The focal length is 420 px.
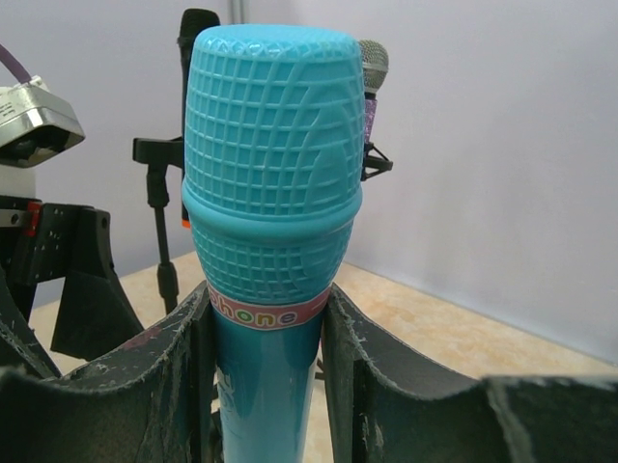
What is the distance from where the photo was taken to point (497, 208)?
0.647 metres

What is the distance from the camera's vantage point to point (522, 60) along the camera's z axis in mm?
570

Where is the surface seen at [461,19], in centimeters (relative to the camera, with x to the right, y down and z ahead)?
(21.6, -30.3, 60.8)

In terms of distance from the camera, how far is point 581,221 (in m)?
0.576

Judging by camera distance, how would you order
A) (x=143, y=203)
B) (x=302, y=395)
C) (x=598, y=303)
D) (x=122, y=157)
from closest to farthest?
(x=302, y=395)
(x=598, y=303)
(x=122, y=157)
(x=143, y=203)

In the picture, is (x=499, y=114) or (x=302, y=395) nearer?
(x=302, y=395)

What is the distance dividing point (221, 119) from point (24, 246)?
0.209m

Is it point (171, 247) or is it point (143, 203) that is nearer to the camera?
point (143, 203)

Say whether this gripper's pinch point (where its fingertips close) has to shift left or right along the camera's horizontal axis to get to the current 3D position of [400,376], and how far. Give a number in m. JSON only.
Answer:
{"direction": "right", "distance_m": 0.029}

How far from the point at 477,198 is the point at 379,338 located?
62.4cm

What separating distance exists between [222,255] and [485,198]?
632mm

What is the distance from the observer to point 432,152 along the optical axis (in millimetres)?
694

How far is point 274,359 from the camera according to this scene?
0.118 meters

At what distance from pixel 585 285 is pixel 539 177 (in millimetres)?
163

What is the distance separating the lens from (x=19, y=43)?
2.018 ft

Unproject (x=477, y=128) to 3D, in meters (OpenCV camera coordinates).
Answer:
(0.248, -0.152, 0.633)

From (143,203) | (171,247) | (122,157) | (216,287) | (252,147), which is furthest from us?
(171,247)

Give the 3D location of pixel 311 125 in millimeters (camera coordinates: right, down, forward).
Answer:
(0, -20, 81)

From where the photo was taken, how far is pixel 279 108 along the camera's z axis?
78 mm

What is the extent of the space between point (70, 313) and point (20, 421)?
27.0 centimetres

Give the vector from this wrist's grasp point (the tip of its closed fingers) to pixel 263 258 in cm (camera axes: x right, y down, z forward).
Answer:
(0.3, -1.6, -5.5)

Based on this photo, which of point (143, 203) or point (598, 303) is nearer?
point (598, 303)

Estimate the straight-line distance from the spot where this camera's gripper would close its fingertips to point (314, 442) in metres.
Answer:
0.359

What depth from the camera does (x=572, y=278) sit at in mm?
602

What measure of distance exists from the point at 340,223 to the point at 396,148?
67.2 cm

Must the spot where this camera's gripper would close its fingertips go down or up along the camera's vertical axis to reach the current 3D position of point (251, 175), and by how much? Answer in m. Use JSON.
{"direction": "up", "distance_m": 0.033}

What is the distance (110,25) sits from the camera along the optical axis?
0.705m
